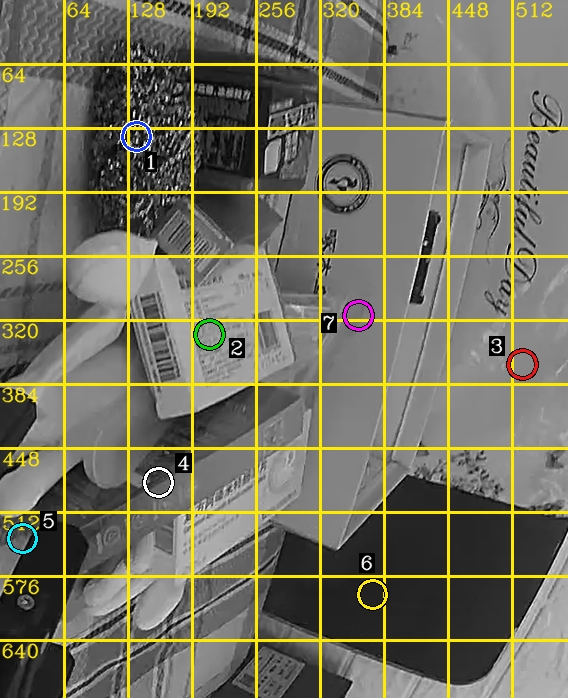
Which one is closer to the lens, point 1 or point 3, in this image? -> Point 1
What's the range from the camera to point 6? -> About 62.5 centimeters
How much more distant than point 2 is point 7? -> About 10.4 centimeters
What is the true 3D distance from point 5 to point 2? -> About 13.1 centimeters
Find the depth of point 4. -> About 27.1 centimeters
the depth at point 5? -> About 29.7 centimeters
